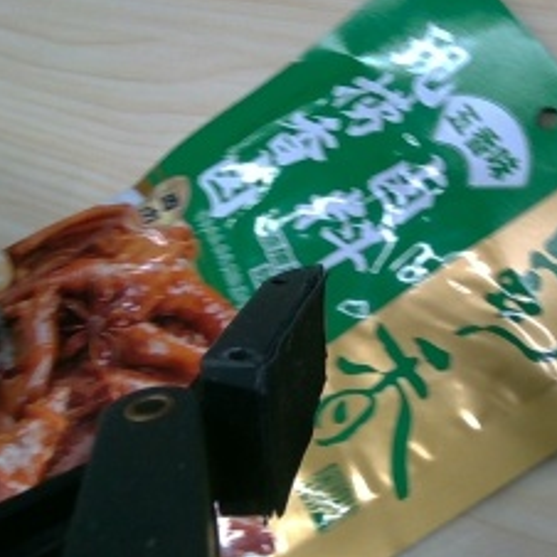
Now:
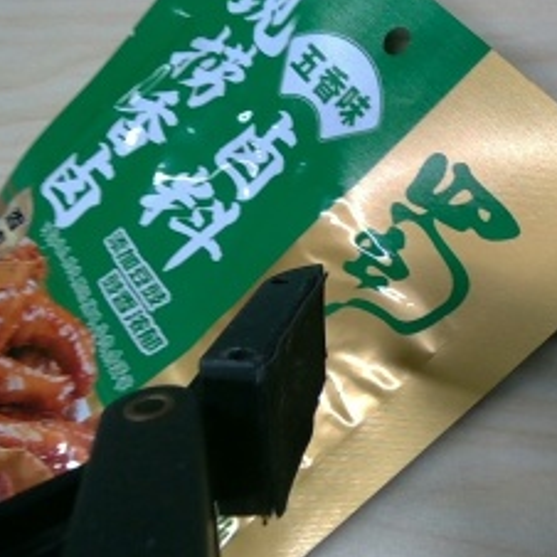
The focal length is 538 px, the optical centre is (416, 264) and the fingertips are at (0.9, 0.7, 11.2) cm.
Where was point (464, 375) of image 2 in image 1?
out of view
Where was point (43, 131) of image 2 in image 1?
[199, 128]
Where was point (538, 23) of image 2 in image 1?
out of view
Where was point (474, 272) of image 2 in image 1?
out of view
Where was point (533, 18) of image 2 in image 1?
out of view
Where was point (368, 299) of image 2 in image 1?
[505, 327]
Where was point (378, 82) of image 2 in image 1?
[527, 148]
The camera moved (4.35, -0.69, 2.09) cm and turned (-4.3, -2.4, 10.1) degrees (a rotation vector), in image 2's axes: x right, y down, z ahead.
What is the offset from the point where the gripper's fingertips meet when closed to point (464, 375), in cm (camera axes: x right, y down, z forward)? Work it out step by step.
Match in image 1: out of view, so can't triangulate
Estimated depth ≈ 12.0 cm
Right of the camera = (x - centre x) × depth / focal length = (464 - 416) × 12.0 / 538 = 1.1 cm
Down from the camera = (y - centre y) × depth / focal length = (375 - 264) × 12.0 / 538 = 2.5 cm
From the fingertips = (right, down, depth) - fingertips = (1.1, 2.5, 12.0) - (0.9, 0.7, 11.2) = (0.2, 1.8, 0.8) cm
Between the fingers? no
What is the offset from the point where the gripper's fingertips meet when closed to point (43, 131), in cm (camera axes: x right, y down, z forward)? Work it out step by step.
Match in image 1: (199, 128)
Lens distortion: small
With the camera's turn undone = (199, 128) rotated by (4.3, 2.4, -10.1) degrees = (197, 126)
Parallax in x = 197 - 43 = 154 px
Pixels from centre = 197 - 416 = -219 px
Depth = (focal length × move right - pixels from centre × move ahead) / parallax = (538 × 4.35 - (-219) × 2.09) / 154 = (2340.3 - (-457.71)) / 154 = 2798.01 / 154 = 18.2 cm
Right of the camera ≈ -12.8 cm
Down from the camera ≈ -4.5 cm
From the fingertips = (right, down, depth) - fingertips = (-12.8, -4.5, 18.2) - (0.9, 0.7, 11.2) = (-13.7, -5.2, 7.0) cm
Between the fingers? no
